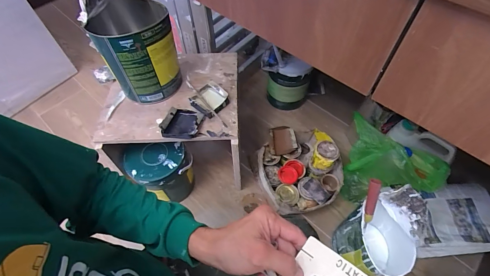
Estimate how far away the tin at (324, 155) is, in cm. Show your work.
Edges: (324, 140), (324, 173)
Physical size ~ 10.2 cm
Size in the image = 173 - 140 = 33 px
Focal length ~ 270 px
Distance = focal length * physical size / size in the image = 270 * 10.2 / 33 = 83.5 cm
